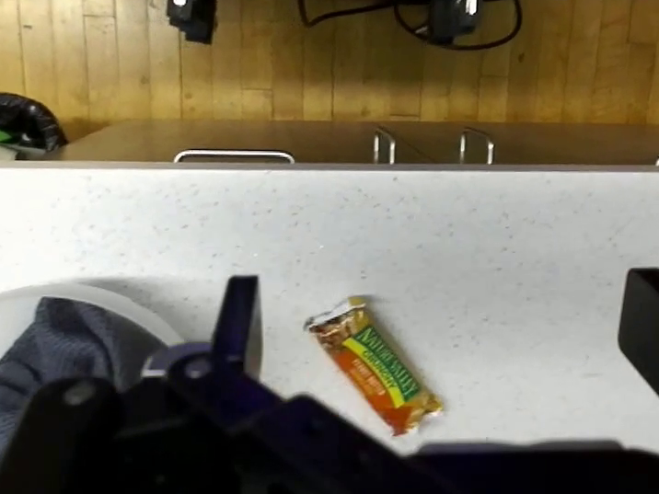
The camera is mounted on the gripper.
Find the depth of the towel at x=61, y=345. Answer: 16.2 in
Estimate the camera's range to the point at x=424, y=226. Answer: 19.2 in
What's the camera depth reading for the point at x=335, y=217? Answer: 18.9 in
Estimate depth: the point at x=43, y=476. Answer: 3.6 in
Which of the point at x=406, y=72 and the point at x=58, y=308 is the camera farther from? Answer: the point at x=406, y=72
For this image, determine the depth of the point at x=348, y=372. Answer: 19.3 in
